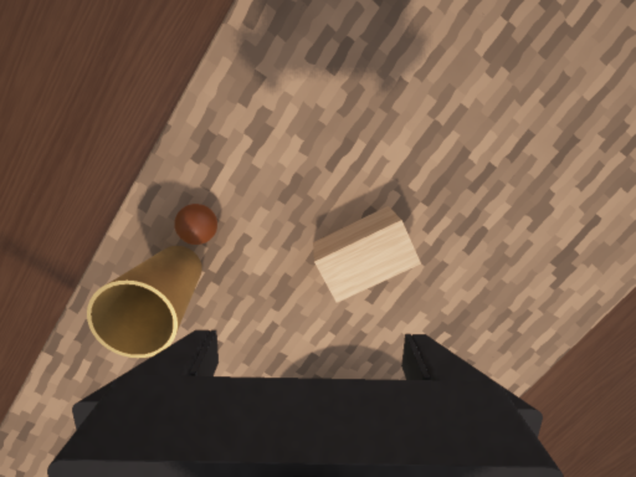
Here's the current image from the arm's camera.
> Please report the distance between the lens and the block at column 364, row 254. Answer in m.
0.328
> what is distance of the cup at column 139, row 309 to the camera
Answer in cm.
33.4
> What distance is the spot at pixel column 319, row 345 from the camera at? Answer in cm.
42.1
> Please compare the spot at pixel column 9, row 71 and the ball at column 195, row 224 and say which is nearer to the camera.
ball at column 195, row 224
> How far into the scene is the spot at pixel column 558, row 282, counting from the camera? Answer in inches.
15.9
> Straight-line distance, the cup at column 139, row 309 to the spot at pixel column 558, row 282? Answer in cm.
44.0
